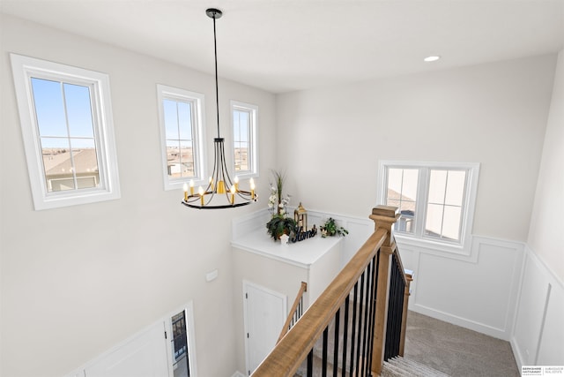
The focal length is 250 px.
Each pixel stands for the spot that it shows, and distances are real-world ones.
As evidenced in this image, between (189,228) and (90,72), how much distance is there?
81.6 inches

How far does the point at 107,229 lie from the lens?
8.89 feet

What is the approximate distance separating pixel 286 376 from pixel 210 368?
4.24m

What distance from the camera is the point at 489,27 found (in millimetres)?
2230

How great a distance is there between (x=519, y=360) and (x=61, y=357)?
16.3ft

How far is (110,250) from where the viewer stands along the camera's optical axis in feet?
9.00

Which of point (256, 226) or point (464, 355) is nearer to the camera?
point (464, 355)

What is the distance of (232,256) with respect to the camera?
4207 mm

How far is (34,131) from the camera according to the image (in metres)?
2.18

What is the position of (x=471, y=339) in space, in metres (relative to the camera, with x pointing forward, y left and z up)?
(3.38, -2.53, -2.02)

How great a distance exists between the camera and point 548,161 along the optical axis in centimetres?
273

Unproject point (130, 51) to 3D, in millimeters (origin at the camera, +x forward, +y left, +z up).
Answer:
(2736, 1635, 1478)

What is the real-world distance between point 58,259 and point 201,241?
5.27ft

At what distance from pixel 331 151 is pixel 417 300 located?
106 inches

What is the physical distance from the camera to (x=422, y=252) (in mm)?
3781

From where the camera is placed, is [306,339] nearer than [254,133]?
Yes

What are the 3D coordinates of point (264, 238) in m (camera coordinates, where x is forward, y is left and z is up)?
(4.30, 0.29, -0.85)

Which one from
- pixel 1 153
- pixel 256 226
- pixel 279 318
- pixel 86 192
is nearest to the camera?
pixel 1 153

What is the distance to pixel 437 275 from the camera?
3701 millimetres

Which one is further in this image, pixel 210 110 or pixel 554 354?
pixel 210 110

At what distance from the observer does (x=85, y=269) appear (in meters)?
2.58

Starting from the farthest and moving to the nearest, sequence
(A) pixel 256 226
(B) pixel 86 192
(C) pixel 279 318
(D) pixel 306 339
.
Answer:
(A) pixel 256 226, (C) pixel 279 318, (B) pixel 86 192, (D) pixel 306 339

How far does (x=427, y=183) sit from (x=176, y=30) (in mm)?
3642
